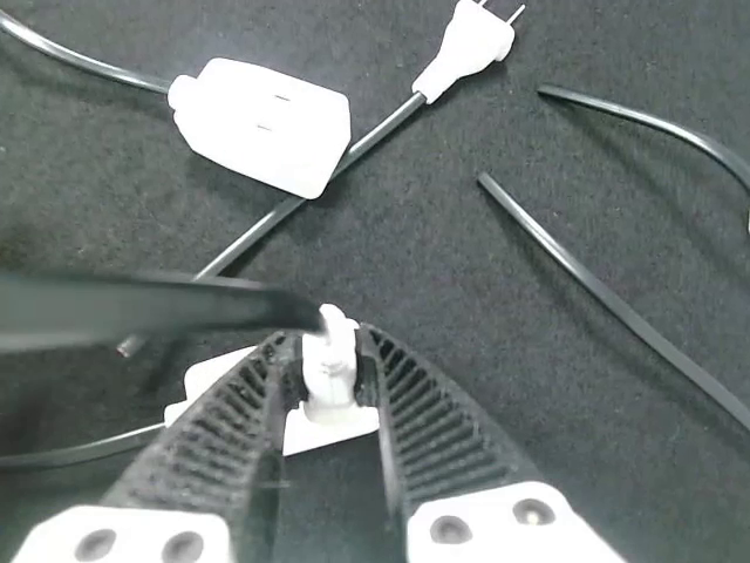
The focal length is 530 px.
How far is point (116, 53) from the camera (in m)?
0.185
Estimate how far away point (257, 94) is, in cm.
16.2
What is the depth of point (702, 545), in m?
0.152
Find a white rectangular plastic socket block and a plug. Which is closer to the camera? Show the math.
White rectangular plastic socket block: pixel (277, 128), depth ~ 15.8 cm
Plug: pixel (477, 38), depth ~ 18.6 cm
Comparison: 15.8 < 18.6
Answer: white rectangular plastic socket block
